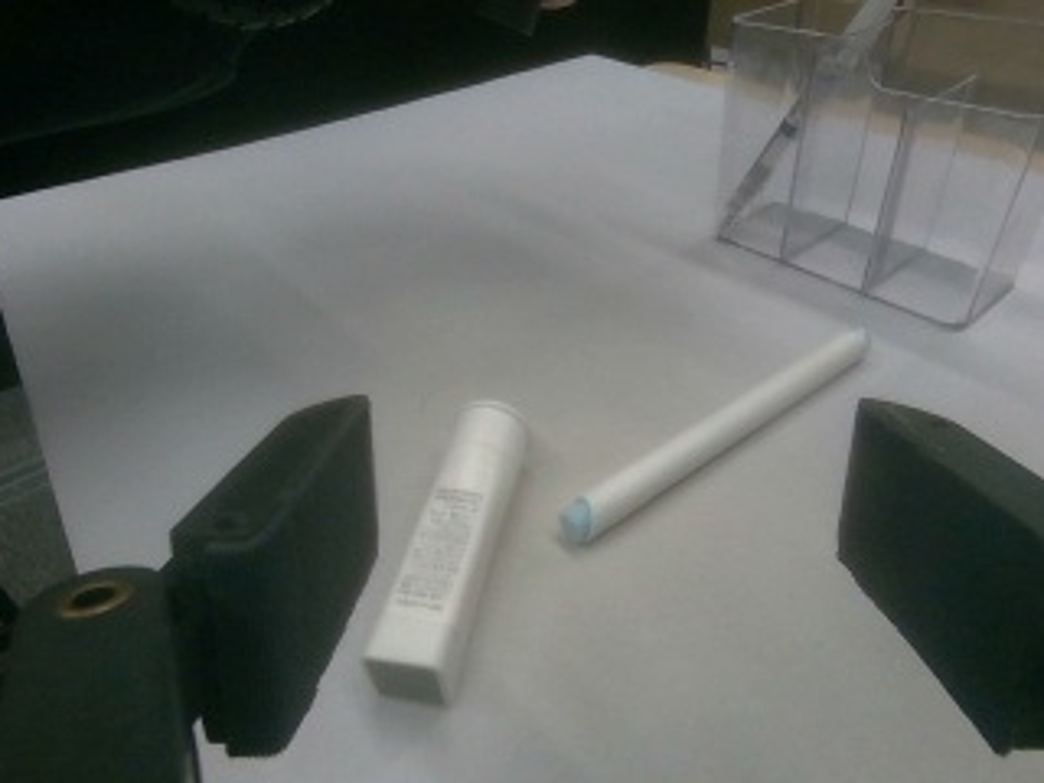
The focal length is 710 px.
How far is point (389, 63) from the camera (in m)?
1.277
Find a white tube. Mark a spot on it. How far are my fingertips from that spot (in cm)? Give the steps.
Where the fingertips would meet: pixel (600, 433), depth ≈ 11.2 cm
White tube: pixel (448, 546), depth ≈ 18.4 cm
Ahead = object depth - fingertip depth = 18.4 - 11.2 = 7.2 cm
Right of the fingertips ≈ -3.4 cm
Down from the fingertips ≈ 3.4 cm
Straight-line distance = sqrt(ahead^2 + right^2 + down^2) = sqrt(7.2^2 + (-3.4)^2 + 3.4^2) = 8.7 cm
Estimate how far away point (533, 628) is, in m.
0.189
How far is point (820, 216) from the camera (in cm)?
30.8
